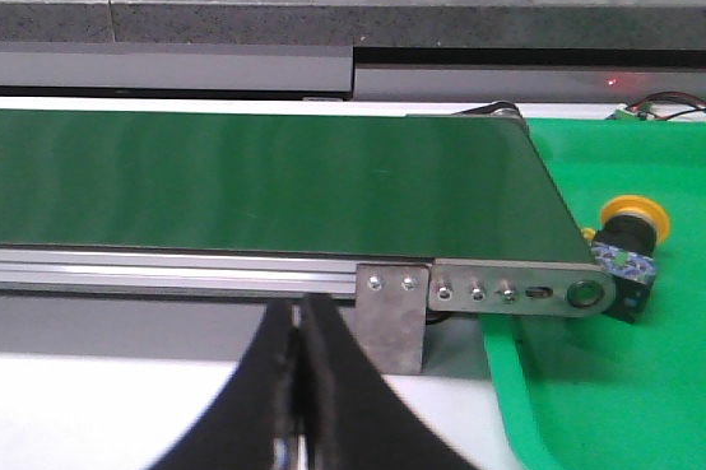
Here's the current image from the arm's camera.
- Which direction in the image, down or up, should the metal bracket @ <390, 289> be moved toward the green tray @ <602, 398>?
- down
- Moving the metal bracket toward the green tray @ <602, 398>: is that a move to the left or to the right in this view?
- right
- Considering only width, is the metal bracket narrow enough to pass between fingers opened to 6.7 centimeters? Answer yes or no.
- yes
